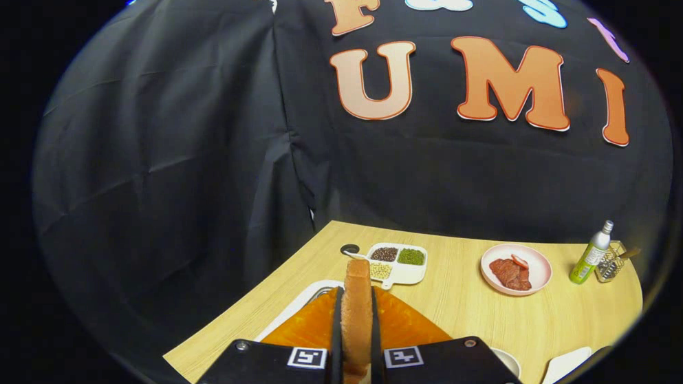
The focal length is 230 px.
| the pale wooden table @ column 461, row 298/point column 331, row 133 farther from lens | Point column 331, row 133 |
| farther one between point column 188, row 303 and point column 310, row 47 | Point column 310, row 47 |
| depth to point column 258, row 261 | 86.0 cm |
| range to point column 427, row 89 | 60.9 cm |
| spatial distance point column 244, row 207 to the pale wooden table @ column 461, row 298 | 78.7 cm |
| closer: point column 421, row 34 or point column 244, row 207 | Point column 421, row 34 |
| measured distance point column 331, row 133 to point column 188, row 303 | 97.4 cm |
